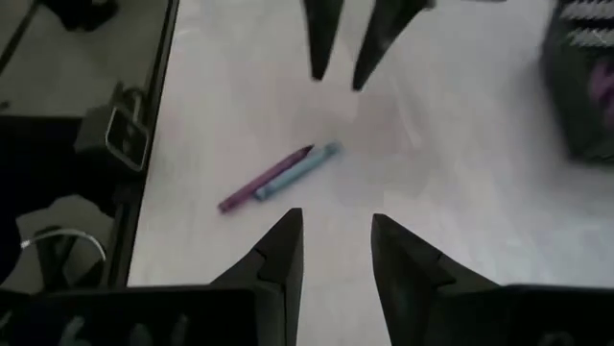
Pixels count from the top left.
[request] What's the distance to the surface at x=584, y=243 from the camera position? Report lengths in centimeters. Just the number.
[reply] 20.5
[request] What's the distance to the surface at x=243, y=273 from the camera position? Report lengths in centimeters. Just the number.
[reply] 6.4
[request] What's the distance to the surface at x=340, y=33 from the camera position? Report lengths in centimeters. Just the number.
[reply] 35.1
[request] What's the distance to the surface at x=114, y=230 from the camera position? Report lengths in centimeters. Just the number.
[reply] 24.7
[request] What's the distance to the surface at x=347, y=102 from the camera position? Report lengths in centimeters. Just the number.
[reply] 29.4
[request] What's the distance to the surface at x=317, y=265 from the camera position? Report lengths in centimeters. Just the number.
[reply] 21.6
